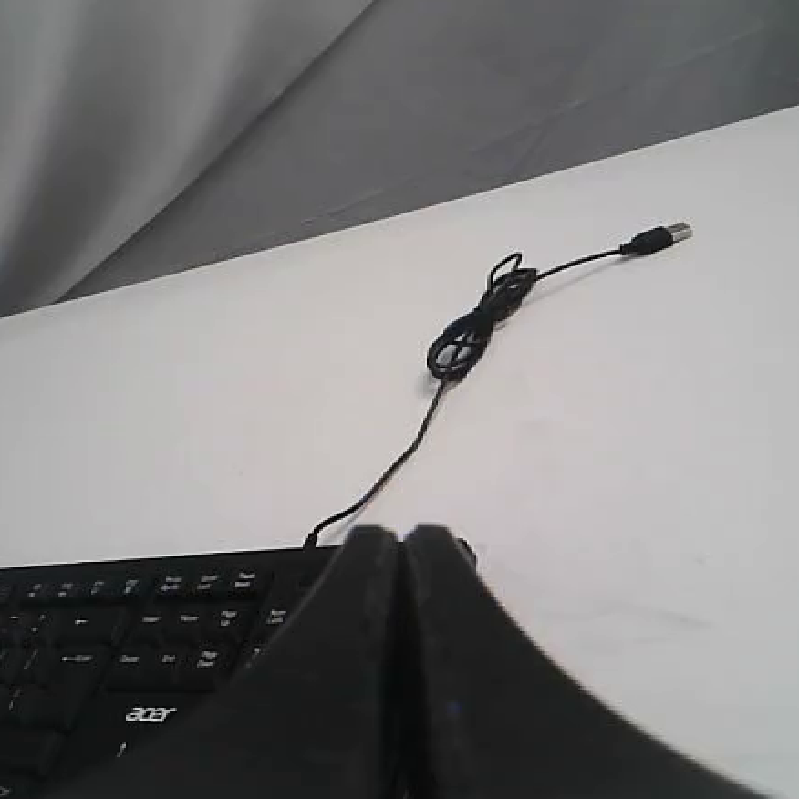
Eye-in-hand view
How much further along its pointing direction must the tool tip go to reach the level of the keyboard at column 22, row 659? 9.0 in
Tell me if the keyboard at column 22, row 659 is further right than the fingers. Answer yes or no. no
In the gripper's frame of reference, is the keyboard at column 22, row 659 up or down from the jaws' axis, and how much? 6.9 in down
